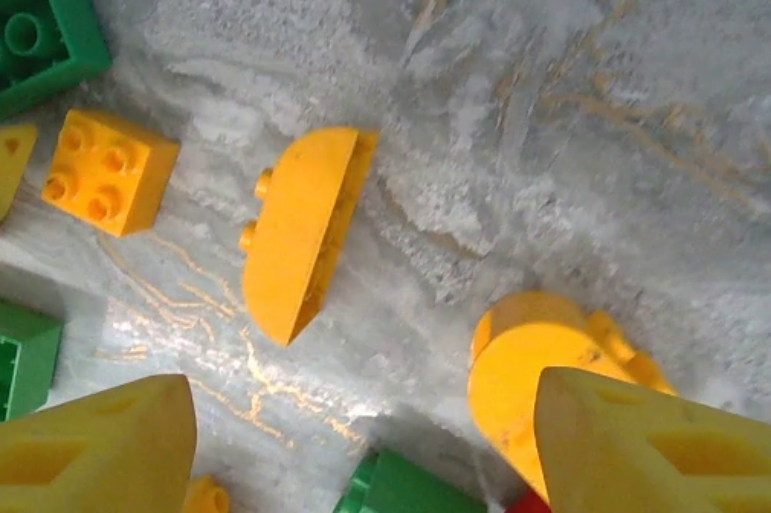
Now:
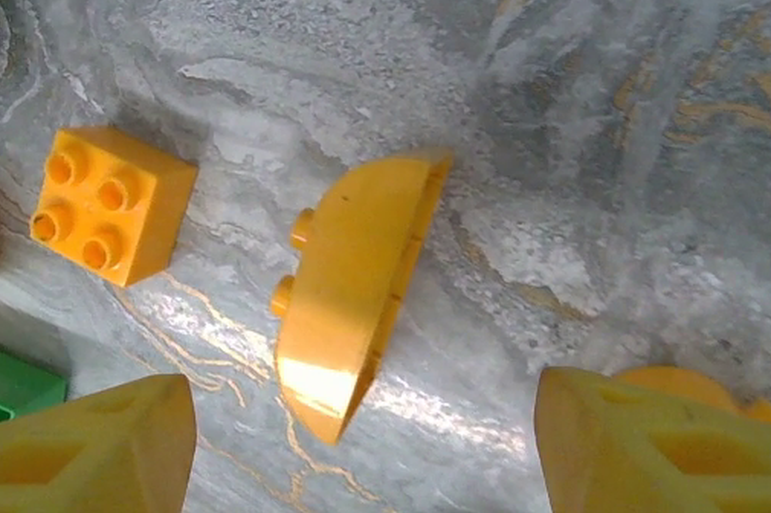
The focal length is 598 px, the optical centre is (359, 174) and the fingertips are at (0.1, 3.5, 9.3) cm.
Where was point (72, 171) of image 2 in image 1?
[81, 141]
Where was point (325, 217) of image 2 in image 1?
[282, 174]
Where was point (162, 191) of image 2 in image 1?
[153, 160]
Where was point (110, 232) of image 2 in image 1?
[111, 191]
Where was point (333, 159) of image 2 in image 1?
[288, 137]
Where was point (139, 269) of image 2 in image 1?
[132, 222]
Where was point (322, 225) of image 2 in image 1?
[279, 180]
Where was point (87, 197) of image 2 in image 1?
[93, 162]
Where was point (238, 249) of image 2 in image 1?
[211, 210]
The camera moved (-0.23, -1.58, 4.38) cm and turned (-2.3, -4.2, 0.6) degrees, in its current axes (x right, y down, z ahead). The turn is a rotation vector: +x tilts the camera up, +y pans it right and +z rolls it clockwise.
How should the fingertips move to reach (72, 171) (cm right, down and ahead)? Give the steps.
Match in image 1: (81, 141)
Lens distortion: small
Without the rotation = (81, 141) rotated by (2.3, 4.2, -0.6) degrees = (131, 121)
Shift in x = 131 - 72 = 59 px
Pixels from centre = 131 - 359 = -228 px
Depth = (focal length * move right - pixels from centre * move ahead) / shift = (598 * (-0.23) - (-228) * 4.38) / 59 = (-137.54 - (-998.64)) / 59 = 861.1 / 59 = 14.6 cm
Right of the camera = (x - centre x) * depth / focal length = (72 - 359) * 14.6 / 598 = -7.0 cm
Down from the camera = (y - centre y) * depth / focal length = (171 - 174) * 14.6 / 598 = -0.1 cm
Offset = (right, down, depth) - fingertips = (-7.0, -0.1, 14.6) - (0.1, 3.5, 9.3) = (-7.1, -3.6, 5.3) cm
Is that point where the fingertips would close? no
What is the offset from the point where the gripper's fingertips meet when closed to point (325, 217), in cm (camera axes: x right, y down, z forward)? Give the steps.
Match in image 1: (282, 174)
Lens distortion: small
Without the rotation = (282, 174) rotated by (2.3, 4.2, -0.6) degrees = (326, 151)
Shift in y = 151 - 217 = -66 px
Pixels from centre = 151 - 174 = -23 px
Depth = (focal length * move down - pixels from centre * move ahead) / shift = (598 * (-1.58) - (-23) * 4.38) / (-66) = (-944.84 - (-100.74)) / (-66) = -844.1 / (-66) = 12.8 cm
Right of the camera = (x - centre x) * depth / focal length = (325 - 359) * 12.8 / 598 = -0.7 cm
Down from the camera = (y - centre y) * depth / focal length = (217 - 174) * 12.8 / 598 = 0.9 cm
Offset = (right, down, depth) - fingertips = (-0.7, 0.9, 12.8) - (0.1, 3.5, 9.3) = (-0.8, -2.6, 3.5) cm
Is that point where the fingertips would close? no
